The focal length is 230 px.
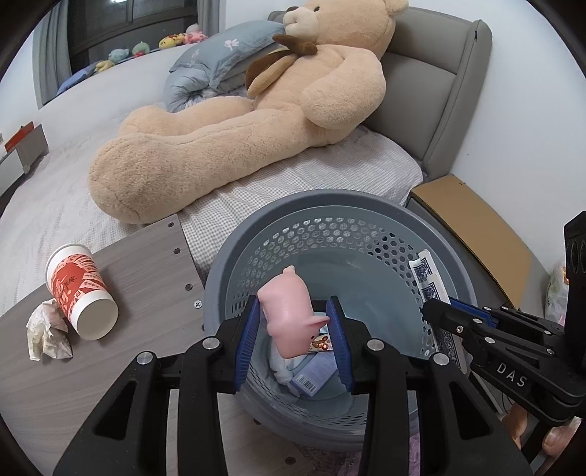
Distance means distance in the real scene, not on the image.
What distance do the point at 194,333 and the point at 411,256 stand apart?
0.861ft

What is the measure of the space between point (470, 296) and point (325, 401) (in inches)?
11.05

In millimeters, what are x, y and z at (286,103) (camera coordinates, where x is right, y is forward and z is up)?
(-19, 521, 384)

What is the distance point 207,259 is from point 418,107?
30.62 inches

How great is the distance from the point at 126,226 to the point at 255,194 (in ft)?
0.956

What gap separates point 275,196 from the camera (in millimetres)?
466

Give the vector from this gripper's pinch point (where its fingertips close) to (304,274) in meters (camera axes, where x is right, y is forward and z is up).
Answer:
(0.018, 0.215, -0.010)

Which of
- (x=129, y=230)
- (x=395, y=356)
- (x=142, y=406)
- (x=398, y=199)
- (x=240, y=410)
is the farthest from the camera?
(x=398, y=199)

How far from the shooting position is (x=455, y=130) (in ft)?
1.807

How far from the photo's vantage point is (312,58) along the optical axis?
492mm

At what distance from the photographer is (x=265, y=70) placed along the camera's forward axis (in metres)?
0.522

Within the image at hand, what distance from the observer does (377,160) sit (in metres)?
0.602

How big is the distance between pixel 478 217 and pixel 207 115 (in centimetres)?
92.8

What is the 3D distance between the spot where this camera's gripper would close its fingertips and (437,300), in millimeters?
105

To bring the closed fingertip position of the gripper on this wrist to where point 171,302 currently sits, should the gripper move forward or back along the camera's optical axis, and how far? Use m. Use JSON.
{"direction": "forward", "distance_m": 0.058}

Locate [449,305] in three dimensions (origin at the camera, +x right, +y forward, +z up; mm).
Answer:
(112, 129, -43)

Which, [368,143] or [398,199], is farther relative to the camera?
[368,143]

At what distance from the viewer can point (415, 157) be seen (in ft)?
2.258

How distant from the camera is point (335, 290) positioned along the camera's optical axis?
0.389 meters

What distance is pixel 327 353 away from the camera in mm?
340

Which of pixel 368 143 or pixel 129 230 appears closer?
pixel 129 230

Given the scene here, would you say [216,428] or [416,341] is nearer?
[216,428]

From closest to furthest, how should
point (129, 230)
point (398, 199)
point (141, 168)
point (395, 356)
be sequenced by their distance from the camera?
point (395, 356) → point (141, 168) → point (129, 230) → point (398, 199)

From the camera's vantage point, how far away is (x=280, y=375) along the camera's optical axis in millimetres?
331

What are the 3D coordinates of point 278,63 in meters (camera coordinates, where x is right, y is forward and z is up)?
(-0.046, 0.517, 0.552)

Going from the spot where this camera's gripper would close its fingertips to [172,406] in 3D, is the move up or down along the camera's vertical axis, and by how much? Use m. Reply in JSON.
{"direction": "down", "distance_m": 0.096}

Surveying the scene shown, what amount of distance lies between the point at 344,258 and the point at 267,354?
0.695 ft
